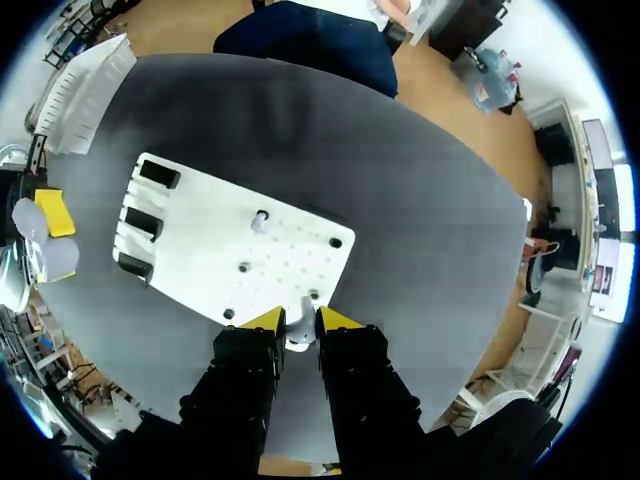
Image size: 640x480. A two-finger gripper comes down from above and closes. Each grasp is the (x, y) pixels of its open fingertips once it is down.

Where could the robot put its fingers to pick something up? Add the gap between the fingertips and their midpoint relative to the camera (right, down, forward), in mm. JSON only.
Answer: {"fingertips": [[246, 217], [276, 225]], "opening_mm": 33, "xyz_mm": [-48, -12, 214]}

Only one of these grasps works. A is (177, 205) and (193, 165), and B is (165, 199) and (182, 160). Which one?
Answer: B

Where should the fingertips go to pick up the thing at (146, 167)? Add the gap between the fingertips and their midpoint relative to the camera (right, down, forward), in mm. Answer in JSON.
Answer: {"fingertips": [[157, 192], [170, 159]], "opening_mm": 42, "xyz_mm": [-173, -69, 204]}

